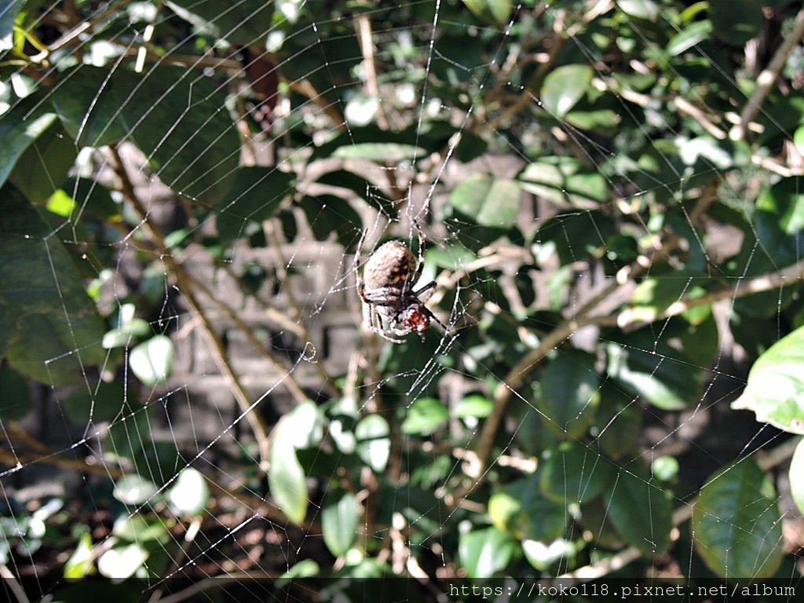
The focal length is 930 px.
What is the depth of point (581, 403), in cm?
33.5
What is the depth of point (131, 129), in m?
0.285
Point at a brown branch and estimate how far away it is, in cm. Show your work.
Location: (197, 313)
Endpoints: (110, 147), (267, 468)
Span in the image = √((267 - 110)² + (468 - 147)²) = 357 px
True span ≈ 14.9 cm
Depth = focal length × true span / span in the image = 930 × 14.9 / 357 = 38.8 cm
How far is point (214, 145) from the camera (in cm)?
29.8
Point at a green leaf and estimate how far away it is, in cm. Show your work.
Location: (155, 123)
Endpoints: (62, 81), (237, 160)
Span in the image = √((237 - 62)² + (160 - 81)²) = 192 px
True span ≈ 6.0 cm
Depth = focal length × true span / span in the image = 930 × 6.0 / 192 = 29.1 cm
